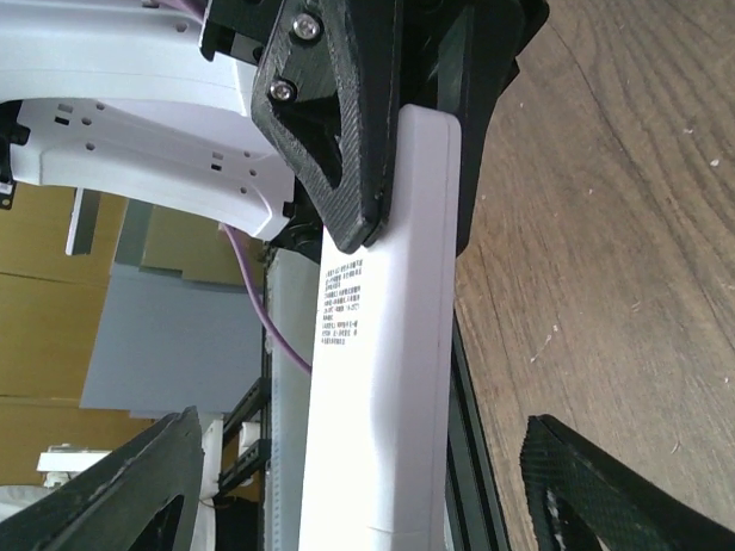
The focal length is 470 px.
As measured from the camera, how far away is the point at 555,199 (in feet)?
1.084

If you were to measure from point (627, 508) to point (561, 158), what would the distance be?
313 millimetres

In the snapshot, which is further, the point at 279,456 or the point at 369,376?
the point at 279,456

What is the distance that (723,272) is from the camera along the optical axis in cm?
22.7

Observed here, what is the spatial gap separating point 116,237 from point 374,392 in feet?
11.553

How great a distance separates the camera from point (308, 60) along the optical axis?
0.127 metres

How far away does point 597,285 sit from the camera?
288 millimetres

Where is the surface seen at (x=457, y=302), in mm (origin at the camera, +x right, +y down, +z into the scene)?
(79, 24, 409)

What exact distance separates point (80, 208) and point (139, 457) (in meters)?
0.981

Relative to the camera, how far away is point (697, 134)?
0.820 feet

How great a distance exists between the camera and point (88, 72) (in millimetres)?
238

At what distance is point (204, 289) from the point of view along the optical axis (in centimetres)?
308.7

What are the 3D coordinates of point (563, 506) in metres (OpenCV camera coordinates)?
(0.034, 0.040, 0.081)

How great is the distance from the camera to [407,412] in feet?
0.313

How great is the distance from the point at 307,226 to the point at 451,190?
11.86 inches

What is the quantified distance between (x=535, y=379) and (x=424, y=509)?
0.817 feet

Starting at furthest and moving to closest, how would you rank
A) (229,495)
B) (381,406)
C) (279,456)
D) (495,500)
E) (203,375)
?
(203,375) > (229,495) > (279,456) > (495,500) > (381,406)

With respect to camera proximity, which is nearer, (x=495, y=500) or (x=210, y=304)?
(x=495, y=500)

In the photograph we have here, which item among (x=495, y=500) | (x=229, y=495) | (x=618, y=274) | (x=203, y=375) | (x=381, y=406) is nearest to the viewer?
(x=381, y=406)

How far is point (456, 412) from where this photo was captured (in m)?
0.382

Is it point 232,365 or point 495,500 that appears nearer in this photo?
point 495,500

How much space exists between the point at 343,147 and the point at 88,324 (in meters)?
3.258

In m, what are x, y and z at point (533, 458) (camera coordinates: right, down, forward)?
(0.033, 0.036, 0.091)
